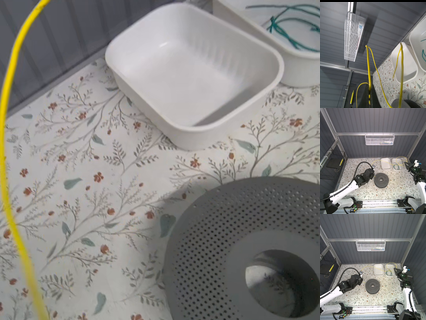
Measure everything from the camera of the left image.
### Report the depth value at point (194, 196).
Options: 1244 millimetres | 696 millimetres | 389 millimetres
389 millimetres

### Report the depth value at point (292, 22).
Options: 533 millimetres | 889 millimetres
533 millimetres

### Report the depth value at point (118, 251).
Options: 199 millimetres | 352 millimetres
352 millimetres

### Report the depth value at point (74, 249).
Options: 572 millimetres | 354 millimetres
354 millimetres

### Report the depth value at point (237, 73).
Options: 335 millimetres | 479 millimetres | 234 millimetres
479 millimetres

